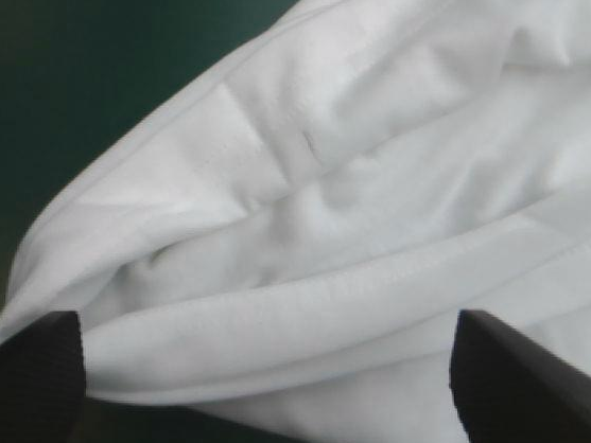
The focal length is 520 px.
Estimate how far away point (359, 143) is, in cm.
16.0
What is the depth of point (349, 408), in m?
0.156
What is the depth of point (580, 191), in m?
0.160
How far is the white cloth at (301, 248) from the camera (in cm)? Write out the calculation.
Actual size ~ 13.3 cm
Opposite edges: (301, 1), (301, 438)
Size in pixels = 438 - 1 = 437 px
Distance from the camera = focal length * actual size / size in pixels = 520 * 13.3 / 437 = 15.8 cm
